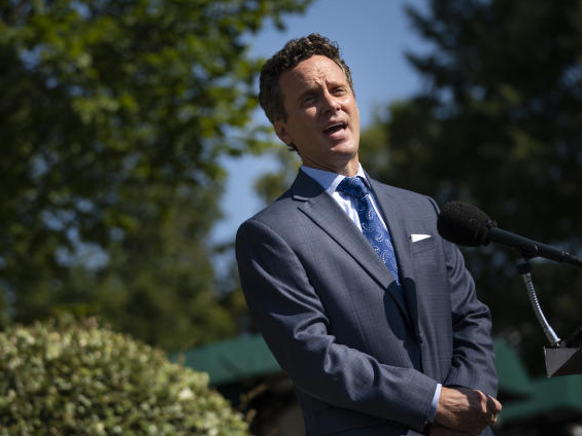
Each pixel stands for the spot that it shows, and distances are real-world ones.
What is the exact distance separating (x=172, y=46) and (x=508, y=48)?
15921 mm

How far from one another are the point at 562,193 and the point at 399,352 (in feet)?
70.5

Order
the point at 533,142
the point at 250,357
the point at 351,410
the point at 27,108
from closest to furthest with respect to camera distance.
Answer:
the point at 351,410 < the point at 250,357 < the point at 27,108 < the point at 533,142

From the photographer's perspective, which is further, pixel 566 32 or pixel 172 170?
pixel 566 32

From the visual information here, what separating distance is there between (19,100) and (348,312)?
26.5 feet

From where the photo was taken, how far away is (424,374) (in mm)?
3026

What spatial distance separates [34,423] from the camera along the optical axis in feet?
18.4

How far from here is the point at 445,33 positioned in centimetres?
2866

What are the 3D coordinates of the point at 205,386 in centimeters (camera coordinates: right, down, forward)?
(-53, 105, 628)

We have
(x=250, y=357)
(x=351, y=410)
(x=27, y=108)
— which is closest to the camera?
(x=351, y=410)

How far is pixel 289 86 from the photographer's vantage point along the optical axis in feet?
11.1

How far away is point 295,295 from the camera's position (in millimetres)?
3086

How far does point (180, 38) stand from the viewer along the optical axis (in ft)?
34.1

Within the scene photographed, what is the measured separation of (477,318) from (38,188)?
28.2 feet

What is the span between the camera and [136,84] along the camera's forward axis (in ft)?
35.3

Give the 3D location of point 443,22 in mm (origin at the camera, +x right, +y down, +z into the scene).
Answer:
(4264, -5508, 28779)

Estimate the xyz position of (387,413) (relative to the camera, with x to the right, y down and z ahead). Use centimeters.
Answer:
(27, 56, 290)

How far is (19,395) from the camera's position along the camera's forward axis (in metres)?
5.70

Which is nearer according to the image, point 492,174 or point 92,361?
point 92,361

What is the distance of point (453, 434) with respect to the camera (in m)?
2.95

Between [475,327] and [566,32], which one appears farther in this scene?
[566,32]

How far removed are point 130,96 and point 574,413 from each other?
8.71 m

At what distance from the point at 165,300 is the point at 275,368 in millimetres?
23983
